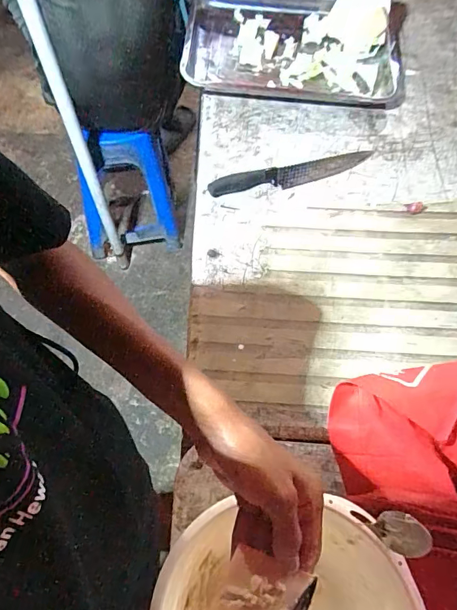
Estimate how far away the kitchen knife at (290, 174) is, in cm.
69.7
